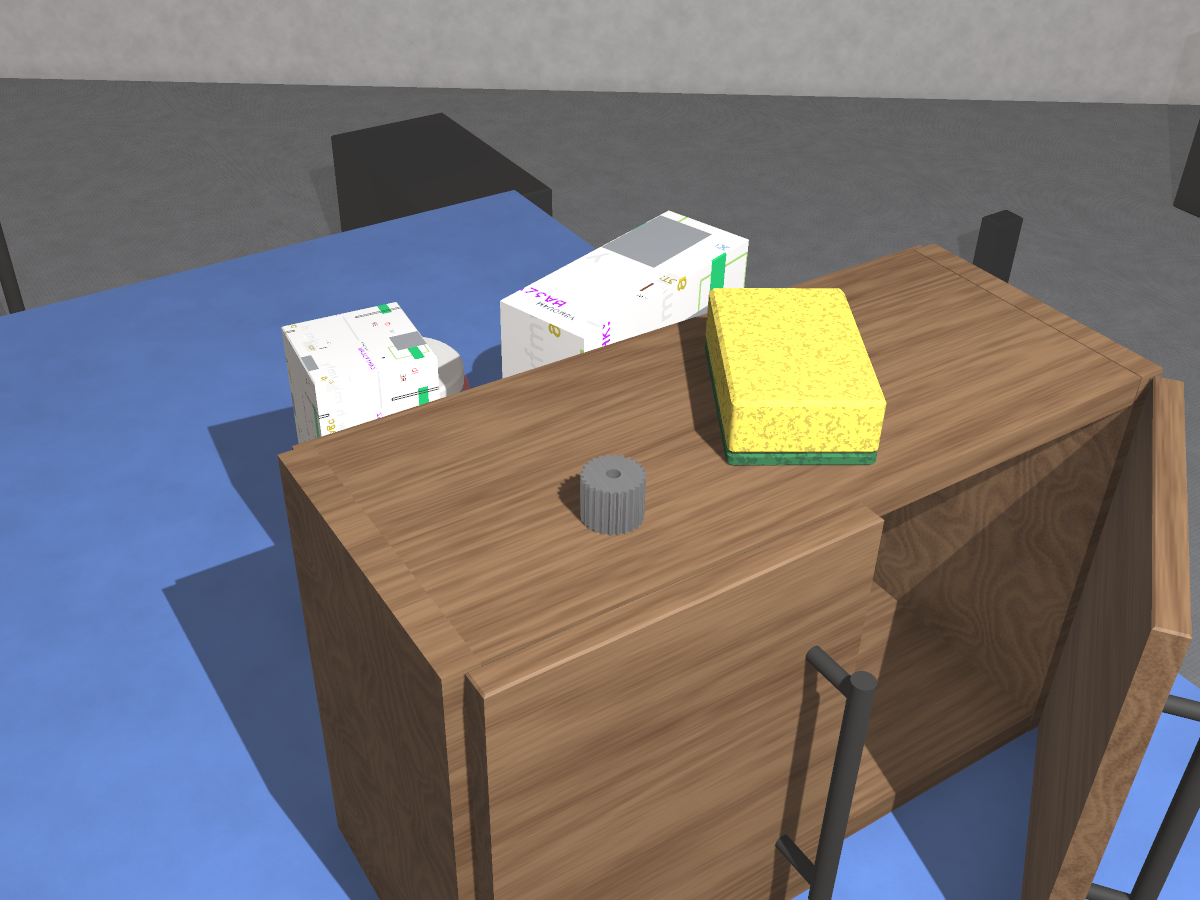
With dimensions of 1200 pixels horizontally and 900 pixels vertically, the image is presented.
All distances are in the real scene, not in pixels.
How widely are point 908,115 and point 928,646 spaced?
3.35 metres

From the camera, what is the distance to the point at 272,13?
3838 millimetres

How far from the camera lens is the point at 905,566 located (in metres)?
0.81

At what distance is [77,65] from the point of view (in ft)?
12.93

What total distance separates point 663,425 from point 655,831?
0.581 feet

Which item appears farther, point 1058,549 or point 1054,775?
point 1058,549

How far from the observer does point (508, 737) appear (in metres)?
0.45

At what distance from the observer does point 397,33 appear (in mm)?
3870

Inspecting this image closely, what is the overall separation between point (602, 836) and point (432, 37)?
144.97 inches

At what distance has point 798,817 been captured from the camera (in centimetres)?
61.1

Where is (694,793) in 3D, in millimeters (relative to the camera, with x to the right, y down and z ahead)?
(41, 148, 545)

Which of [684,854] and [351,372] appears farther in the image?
[351,372]

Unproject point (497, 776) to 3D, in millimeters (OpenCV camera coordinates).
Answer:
(-37, 119, 460)

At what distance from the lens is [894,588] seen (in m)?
0.82

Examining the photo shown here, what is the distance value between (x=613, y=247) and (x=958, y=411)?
25.5cm

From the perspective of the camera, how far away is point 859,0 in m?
3.79

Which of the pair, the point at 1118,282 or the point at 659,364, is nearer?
the point at 659,364

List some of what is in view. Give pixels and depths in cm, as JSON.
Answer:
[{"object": "sponge", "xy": [791, 378], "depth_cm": 53.9}]
